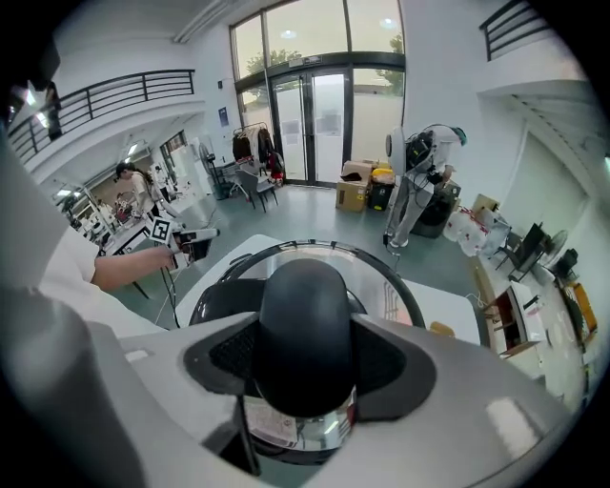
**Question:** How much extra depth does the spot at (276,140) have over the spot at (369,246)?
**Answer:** About 113 cm.

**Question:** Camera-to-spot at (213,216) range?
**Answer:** About 271 cm.

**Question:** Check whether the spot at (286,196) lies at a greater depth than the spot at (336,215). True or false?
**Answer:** True.

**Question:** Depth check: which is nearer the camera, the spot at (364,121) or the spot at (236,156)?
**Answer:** The spot at (364,121).

